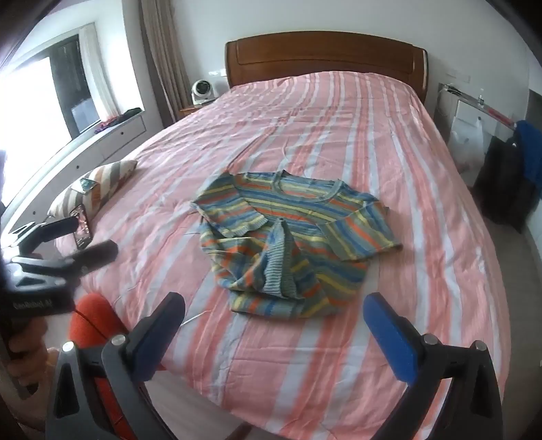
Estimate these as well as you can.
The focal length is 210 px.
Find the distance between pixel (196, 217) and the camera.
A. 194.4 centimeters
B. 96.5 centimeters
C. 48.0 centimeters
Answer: C
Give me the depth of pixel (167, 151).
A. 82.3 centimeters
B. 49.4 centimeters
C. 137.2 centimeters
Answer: A
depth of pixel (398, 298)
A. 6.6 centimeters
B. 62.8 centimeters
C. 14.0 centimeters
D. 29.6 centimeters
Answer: D
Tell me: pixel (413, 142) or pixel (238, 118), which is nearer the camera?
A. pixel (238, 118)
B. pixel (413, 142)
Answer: B
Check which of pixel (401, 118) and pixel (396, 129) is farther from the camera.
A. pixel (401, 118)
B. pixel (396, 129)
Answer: A
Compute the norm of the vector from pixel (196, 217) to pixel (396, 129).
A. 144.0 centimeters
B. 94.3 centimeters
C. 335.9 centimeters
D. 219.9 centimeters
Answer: B
